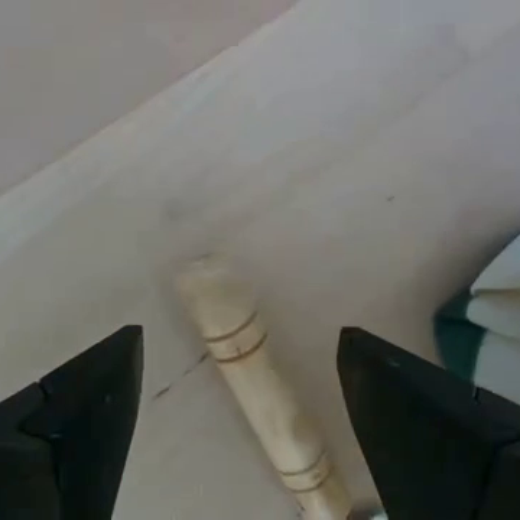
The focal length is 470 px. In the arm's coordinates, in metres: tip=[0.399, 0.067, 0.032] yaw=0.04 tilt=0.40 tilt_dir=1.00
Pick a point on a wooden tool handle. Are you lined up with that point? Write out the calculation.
Wooden tool handle: pixel (246, 377)
Spot straight below the gripper: (209, 328)
Error right in the image ≈ 0.010 m
Error up in the image ≈ -0.015 m
Image right, in the arm's axes = (cos(yaw), sin(yaw)) = (cos(0.04), sin(0.04)) = (0.999, 0.040)
Image up, in the arm's axes = (-sin(yaw), cos(yaw)) = (-0.040, 0.999)
Move = error right × image right + error up × image up = 0.010 × (0.999, 0.040) + (-0.015) × (-0.040, 0.999) = (0.011, -0.015) m
New position = tip + move = (0.399, 0.067) + (0.011, -0.015) = (0.410, 0.052) m
Distance to move = √(0.011² + (-0.015)²) = 0.019 m
Lined up (within 0.02 m)? 0.019 < 0.02, so yes
